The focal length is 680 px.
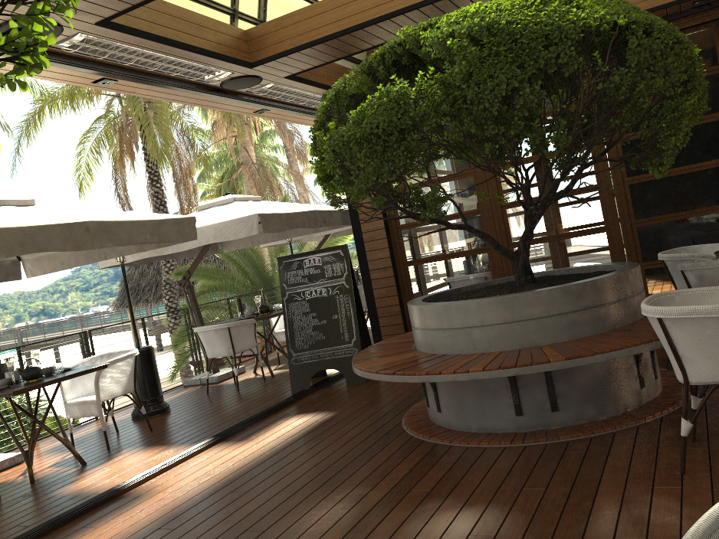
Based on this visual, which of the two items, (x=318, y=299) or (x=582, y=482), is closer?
(x=582, y=482)

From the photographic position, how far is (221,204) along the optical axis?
8237 mm

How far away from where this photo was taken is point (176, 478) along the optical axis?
182 inches

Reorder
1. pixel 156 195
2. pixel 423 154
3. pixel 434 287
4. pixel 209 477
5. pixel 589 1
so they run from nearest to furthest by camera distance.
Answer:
pixel 589 1 → pixel 209 477 → pixel 423 154 → pixel 434 287 → pixel 156 195

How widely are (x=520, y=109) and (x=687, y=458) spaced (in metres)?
1.88

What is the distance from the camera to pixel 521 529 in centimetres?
287

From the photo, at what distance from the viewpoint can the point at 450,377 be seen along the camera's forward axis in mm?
3815

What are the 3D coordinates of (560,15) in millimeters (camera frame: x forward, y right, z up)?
(3577, 1059, 1338)

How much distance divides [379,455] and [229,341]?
3779 mm

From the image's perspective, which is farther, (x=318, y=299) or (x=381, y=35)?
(x=318, y=299)

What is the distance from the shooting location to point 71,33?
4.26 metres

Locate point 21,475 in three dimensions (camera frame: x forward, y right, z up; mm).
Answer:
(5527, -2758, -1683)

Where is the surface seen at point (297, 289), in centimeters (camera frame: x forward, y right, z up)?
(704, -64, -21)

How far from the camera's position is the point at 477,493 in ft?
11.0

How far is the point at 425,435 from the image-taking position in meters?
4.46

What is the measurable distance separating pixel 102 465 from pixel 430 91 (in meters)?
3.91

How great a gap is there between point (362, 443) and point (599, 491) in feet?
6.04

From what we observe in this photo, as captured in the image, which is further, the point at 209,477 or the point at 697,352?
the point at 209,477

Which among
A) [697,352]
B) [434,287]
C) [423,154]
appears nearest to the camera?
[697,352]

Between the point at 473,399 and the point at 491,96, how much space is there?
6.24 feet

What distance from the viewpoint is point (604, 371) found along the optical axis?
4.11 m

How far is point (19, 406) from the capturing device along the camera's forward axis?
5507mm

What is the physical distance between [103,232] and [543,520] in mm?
3716
